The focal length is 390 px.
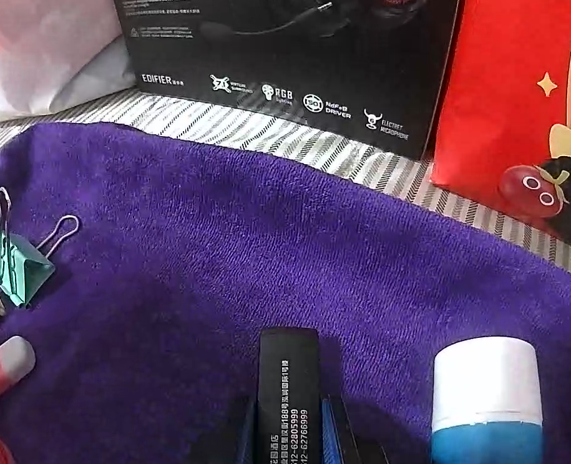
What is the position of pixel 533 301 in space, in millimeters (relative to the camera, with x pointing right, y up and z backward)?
(88, -21, -113)

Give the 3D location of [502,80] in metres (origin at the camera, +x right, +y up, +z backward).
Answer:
(0.086, 0.066, -0.131)

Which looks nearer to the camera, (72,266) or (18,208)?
(72,266)

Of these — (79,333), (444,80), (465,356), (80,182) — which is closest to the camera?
(465,356)

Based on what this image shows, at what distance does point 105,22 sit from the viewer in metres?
0.225

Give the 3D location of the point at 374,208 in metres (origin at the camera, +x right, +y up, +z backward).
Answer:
(0.031, 0.009, -0.134)

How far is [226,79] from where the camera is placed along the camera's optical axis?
0.226m

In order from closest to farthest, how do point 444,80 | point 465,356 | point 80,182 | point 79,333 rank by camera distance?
point 465,356 < point 79,333 < point 444,80 < point 80,182

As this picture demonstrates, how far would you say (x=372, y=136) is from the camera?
0.207 meters

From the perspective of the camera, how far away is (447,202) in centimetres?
18.4

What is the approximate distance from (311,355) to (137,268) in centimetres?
8.8

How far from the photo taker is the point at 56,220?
0.185 m

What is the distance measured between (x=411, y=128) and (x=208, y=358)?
150 mm

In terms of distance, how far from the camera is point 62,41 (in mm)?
217

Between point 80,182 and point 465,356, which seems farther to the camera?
point 80,182

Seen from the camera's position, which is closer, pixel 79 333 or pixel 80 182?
pixel 79 333

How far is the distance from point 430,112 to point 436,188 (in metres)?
0.040

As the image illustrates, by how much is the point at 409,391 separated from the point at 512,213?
0.346ft

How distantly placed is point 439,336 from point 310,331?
4.9 cm

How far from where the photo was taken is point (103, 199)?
181 millimetres

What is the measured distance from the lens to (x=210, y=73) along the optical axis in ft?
0.748

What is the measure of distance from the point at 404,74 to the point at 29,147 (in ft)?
0.690

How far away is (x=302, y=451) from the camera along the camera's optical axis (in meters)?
0.100
